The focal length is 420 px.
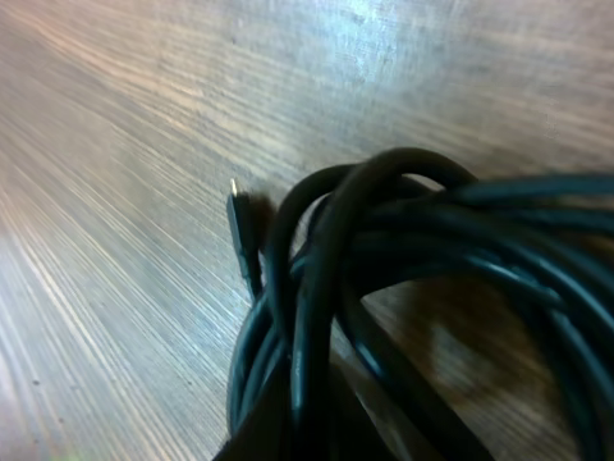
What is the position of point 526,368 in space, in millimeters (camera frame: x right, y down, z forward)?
(52, 33, 97)

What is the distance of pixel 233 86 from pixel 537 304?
0.424 feet

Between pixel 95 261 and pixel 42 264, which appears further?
pixel 42 264

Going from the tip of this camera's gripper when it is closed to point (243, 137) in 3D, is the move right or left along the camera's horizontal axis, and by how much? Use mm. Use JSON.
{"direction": "left", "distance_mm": 25}

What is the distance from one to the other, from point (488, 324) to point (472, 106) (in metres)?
0.055

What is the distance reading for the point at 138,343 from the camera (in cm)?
20.7

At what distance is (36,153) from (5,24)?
0.411 ft

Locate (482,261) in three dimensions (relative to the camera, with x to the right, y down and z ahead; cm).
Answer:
(3.7, 0.7, 8.7)

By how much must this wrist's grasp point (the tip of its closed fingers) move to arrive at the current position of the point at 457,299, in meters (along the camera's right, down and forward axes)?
(0.038, -0.017, 0.012)

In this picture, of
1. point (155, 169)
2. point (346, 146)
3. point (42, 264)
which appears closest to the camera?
point (346, 146)

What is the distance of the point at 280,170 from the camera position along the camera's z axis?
146 millimetres

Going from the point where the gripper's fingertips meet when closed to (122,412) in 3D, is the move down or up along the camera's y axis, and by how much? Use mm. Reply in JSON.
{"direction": "down", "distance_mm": 61}

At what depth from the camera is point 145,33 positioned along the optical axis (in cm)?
20.1

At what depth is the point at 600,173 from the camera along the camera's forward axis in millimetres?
88

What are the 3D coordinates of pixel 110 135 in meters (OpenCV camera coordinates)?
(-0.105, -0.051, 0.223)

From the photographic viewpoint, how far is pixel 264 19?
15.1cm

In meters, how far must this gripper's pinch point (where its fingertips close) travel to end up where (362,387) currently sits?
0.035

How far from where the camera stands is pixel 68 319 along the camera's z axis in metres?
0.258

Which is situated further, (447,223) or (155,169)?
(155,169)

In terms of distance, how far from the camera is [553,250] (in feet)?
0.264

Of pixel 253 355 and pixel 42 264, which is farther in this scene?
pixel 42 264

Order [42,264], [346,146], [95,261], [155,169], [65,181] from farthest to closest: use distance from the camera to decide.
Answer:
[42,264], [65,181], [95,261], [155,169], [346,146]

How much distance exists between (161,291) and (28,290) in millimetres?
171

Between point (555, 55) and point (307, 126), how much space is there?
73 mm

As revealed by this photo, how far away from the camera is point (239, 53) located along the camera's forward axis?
159 mm

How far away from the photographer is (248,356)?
107 millimetres

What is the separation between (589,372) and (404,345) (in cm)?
4.5
